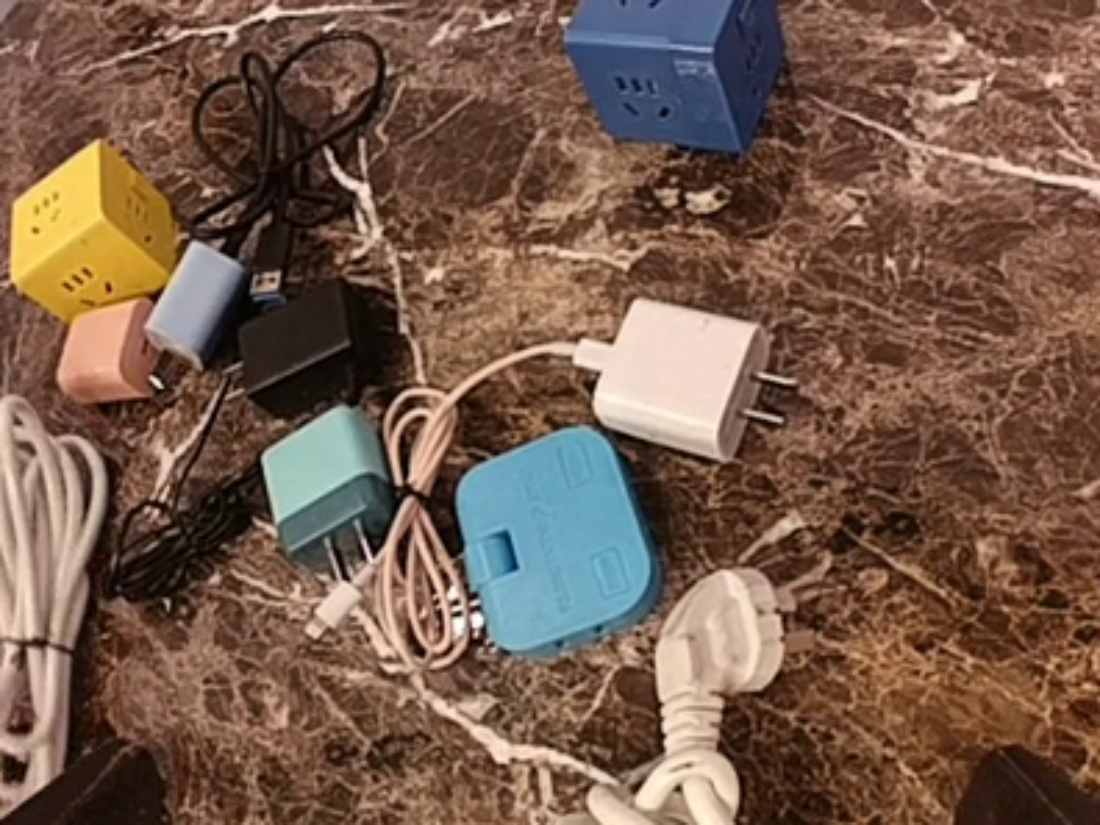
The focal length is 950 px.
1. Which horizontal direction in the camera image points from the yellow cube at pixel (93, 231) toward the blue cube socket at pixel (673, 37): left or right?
Right.
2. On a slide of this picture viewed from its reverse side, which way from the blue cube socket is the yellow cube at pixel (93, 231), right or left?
Right.
